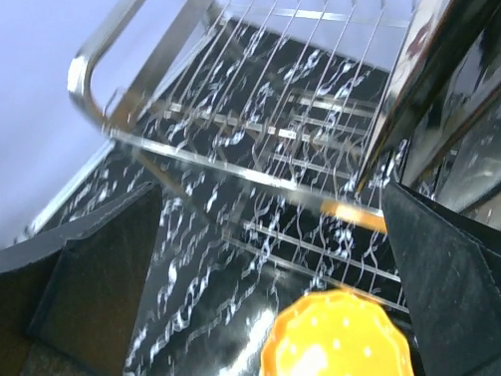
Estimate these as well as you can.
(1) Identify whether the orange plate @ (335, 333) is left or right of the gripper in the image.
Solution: Right
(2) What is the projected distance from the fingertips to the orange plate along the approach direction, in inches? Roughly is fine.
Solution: 2 in
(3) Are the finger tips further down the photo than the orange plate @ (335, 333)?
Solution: No
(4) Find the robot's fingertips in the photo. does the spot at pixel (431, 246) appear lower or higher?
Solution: Lower
